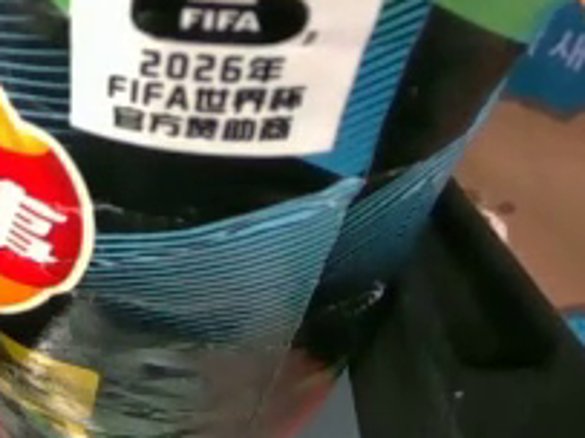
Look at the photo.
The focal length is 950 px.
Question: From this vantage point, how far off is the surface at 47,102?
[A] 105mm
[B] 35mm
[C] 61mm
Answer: C

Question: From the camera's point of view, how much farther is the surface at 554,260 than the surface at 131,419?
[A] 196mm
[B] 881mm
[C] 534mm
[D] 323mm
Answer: A

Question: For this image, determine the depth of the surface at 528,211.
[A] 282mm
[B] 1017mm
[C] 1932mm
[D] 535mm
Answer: A

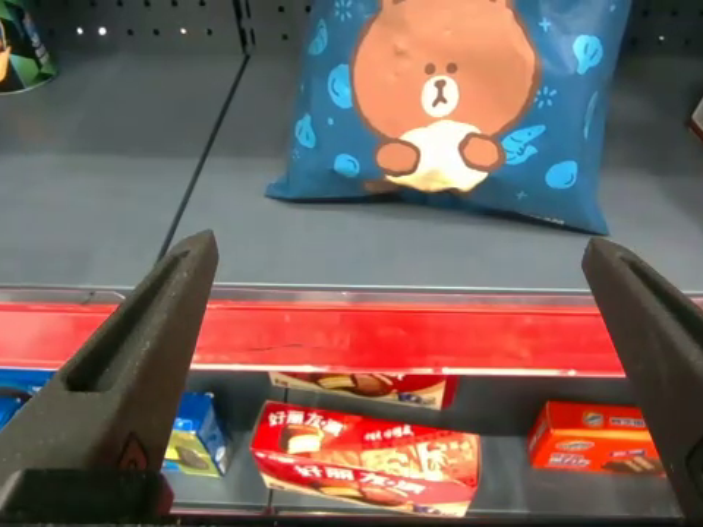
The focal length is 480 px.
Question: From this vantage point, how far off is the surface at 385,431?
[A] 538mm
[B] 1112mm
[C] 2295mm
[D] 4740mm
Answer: A

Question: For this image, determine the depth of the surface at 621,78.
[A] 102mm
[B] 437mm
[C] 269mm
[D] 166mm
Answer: B

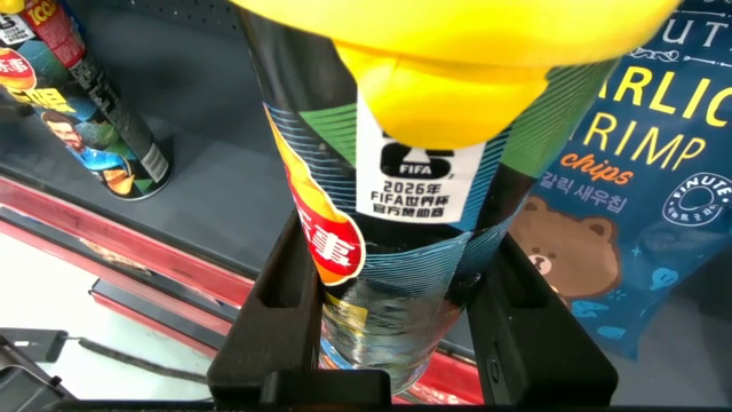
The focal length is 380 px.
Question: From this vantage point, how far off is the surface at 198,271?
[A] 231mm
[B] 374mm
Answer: B

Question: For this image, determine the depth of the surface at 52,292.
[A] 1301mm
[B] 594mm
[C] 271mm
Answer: A

